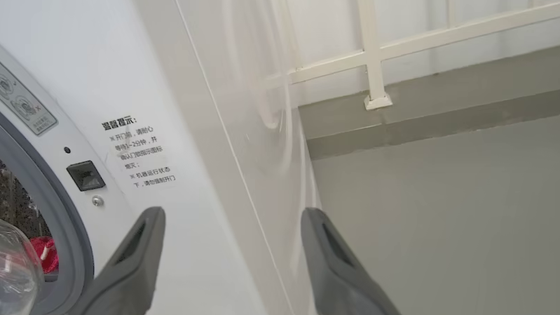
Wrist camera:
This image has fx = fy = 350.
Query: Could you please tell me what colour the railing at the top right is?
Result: The railing is white.
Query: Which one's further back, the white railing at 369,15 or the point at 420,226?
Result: The white railing at 369,15 is further.
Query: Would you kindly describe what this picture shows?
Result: A tilted view shows the front of a white washing machine with its round opening at the left, a pale railing and grey floor at the right, and two dark gripper fingers at the bottom.
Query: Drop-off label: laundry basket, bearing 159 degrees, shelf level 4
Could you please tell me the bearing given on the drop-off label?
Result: The bearing on the label is 159 degrees.
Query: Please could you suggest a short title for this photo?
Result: Gripper beside an open washing machine
